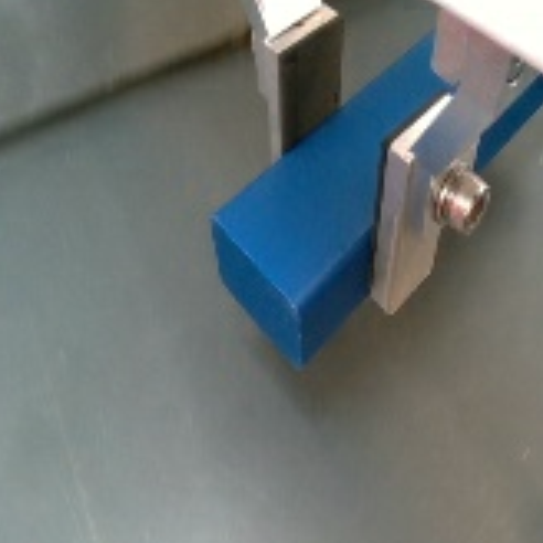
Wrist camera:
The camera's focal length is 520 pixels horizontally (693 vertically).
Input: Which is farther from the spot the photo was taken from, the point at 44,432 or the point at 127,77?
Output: the point at 127,77
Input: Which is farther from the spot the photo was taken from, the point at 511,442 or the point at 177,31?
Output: the point at 177,31
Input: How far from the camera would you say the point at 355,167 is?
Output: 15.3 centimeters
